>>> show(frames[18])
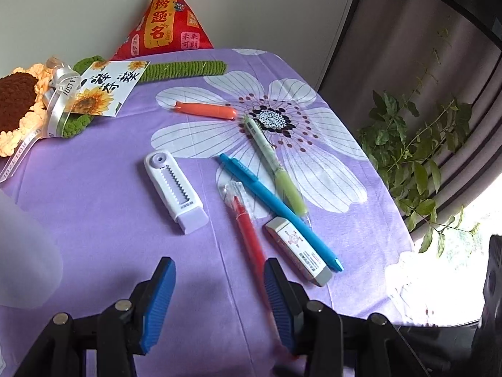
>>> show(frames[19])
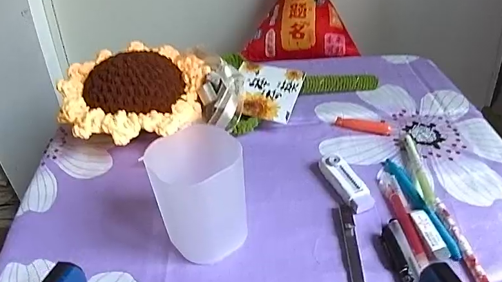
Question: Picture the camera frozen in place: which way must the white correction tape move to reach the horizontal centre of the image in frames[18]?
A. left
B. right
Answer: B.

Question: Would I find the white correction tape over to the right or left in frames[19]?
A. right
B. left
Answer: A.

